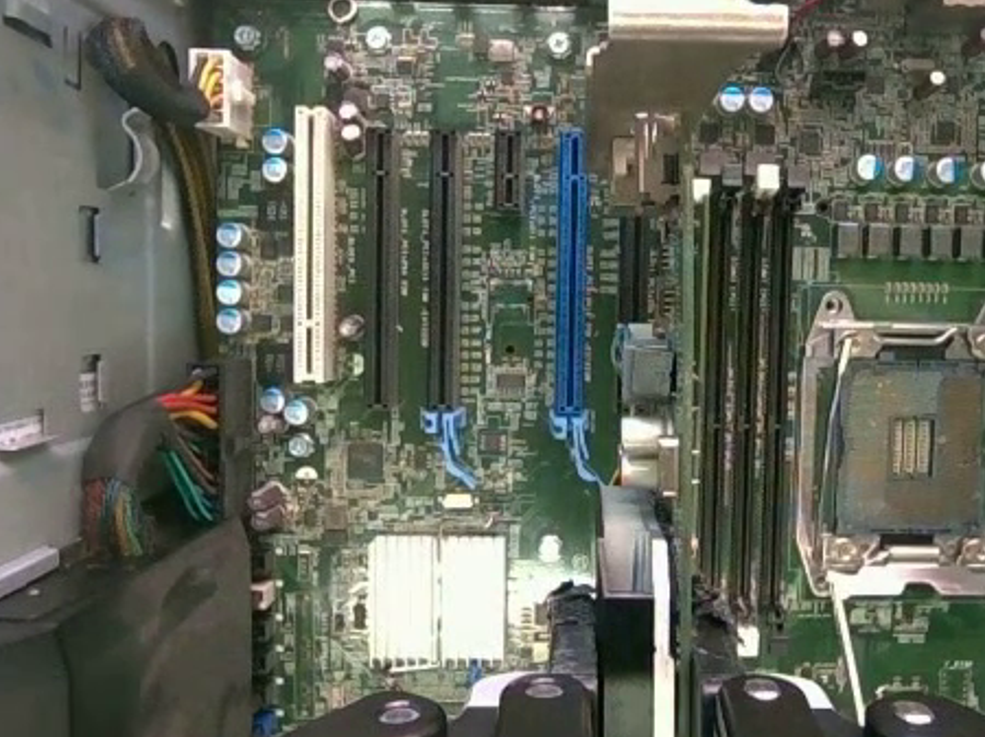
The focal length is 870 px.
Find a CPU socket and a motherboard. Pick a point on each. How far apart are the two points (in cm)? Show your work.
CPU socket: pixel (916, 445), depth ≈ 28.9 cm
Motherboard: pixel (467, 477), depth ≈ 27.1 cm
Gap in the image plane ≈ 14.8 cm
Depth gap = 28.9 − 27.1 = 1.8 cm
Total distance = √(gap in the image plane² + depth gap²) = √(14.8² + 1.8²) = 14.9 cm
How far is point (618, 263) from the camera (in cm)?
28.2
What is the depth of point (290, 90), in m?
0.277
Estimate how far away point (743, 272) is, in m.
0.284
